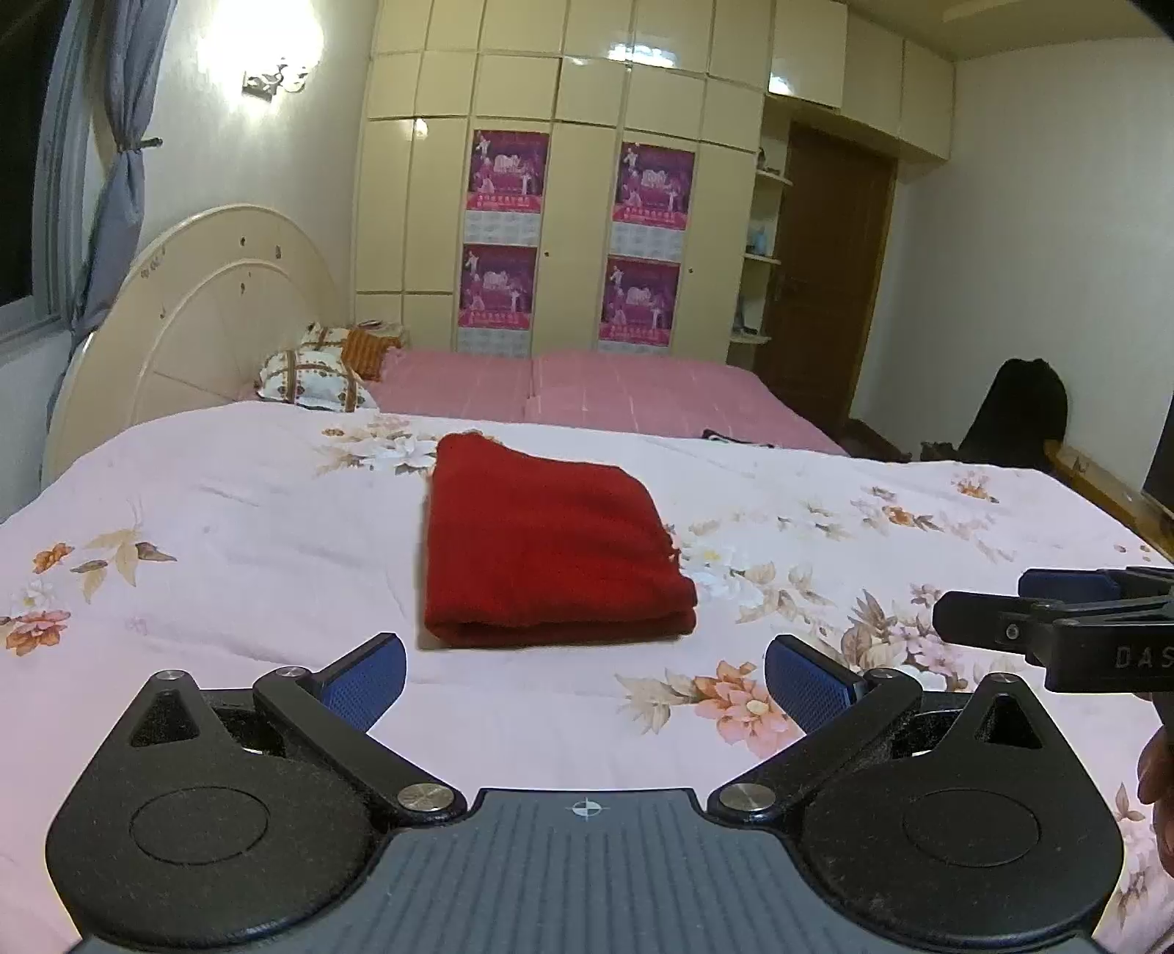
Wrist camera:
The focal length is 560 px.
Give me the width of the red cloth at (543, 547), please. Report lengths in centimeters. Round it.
Maybe 21 cm.
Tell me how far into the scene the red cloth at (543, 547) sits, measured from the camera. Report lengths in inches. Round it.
Close to 17 in.
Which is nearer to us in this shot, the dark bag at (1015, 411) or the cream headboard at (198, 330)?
Pretty sure it's the cream headboard.
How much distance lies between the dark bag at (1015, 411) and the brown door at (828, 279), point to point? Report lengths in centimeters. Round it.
Best guess: 165 cm.
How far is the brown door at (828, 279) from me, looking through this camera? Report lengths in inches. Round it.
Roughly 127 in from the viewpoint.
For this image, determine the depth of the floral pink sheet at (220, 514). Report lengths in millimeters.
The depth is 512 mm.
